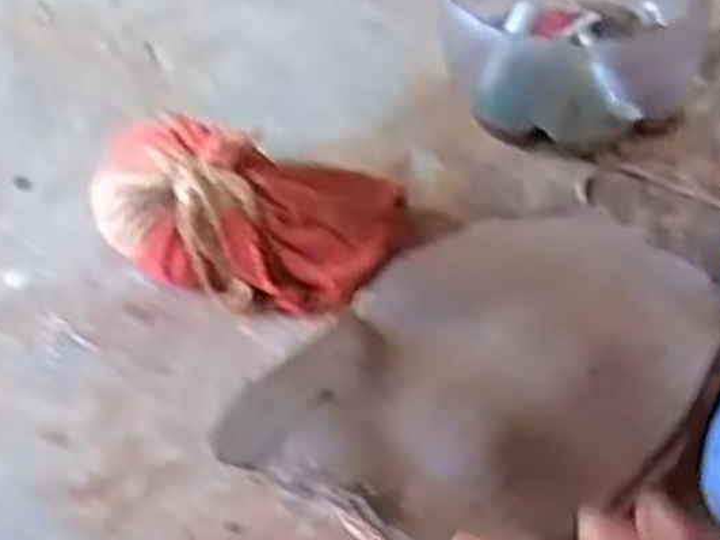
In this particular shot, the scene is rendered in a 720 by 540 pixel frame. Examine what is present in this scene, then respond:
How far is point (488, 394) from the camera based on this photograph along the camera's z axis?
2.364ft

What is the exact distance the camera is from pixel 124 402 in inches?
32.99

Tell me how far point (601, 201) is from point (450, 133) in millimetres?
186

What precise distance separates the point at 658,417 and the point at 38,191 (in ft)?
2.037

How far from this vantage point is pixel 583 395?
0.716 meters

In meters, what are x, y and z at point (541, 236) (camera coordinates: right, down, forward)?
(0.140, -0.024, 0.815)

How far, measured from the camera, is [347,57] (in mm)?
1153

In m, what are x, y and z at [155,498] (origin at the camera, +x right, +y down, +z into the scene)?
(-0.144, 0.165, 0.774)

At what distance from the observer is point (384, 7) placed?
3.919ft

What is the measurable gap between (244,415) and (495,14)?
584 millimetres

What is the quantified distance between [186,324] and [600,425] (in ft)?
1.174

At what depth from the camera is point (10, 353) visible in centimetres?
88.8

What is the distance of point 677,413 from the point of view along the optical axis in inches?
27.40

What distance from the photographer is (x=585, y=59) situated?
0.911 m

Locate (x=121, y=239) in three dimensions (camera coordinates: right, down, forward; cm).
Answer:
(-19.4, -2.2, 93.1)

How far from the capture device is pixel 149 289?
918 mm

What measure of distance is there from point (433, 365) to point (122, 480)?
242 millimetres

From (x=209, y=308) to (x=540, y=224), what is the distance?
27.7cm
